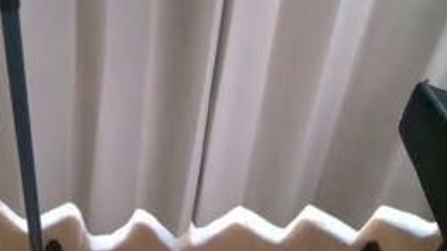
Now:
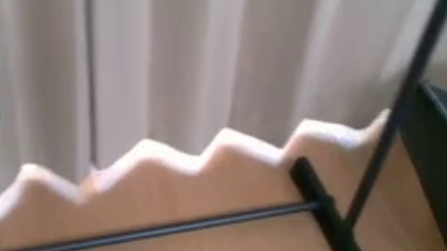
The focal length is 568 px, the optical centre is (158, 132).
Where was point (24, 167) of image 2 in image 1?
[137, 212]
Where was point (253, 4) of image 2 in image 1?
[348, 112]
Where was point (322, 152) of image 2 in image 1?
[393, 238]
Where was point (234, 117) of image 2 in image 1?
[319, 196]
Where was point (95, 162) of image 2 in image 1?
[195, 219]
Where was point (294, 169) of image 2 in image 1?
out of view
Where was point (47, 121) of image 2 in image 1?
[162, 183]
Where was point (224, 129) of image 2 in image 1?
[309, 206]
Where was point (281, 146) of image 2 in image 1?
[357, 229]
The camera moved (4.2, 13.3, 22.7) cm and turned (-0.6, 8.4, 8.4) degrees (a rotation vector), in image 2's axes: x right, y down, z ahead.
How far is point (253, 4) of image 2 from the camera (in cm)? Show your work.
Same point in image 1: (348, 112)
Lens distortion: small
Without the rotation = (348, 112) rotated by (0.6, -8.4, -8.4) degrees = (254, 86)
Disparity in y = 86 - 4 = 82 px
Pixels from centre = 86 - 132 = -46 px
Depth = (focal length * move down - pixels from centre * move ahead) / disparity = (568 * 13.3 - (-46) * 22.7) / 82 = (7554.4 - (-1044.2)) / 82 = 8598.6 / 82 = 104.9 cm
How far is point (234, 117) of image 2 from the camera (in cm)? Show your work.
Same point in image 1: (319, 196)
Lens distortion: small
Without the rotation = (319, 196) rotated by (0.6, -8.4, -8.4) degrees = (239, 171)
Disparity in y = 171 - 117 = 54 px
Pixels from centre = 171 - 132 = 39 px
Depth = (focal length * move down - pixels from centre * move ahead) / disparity = (568 * 13.3 - 39 * 22.7) / 54 = (7554.4 - 885.3) / 54 = 6669.1 / 54 = 123.5 cm
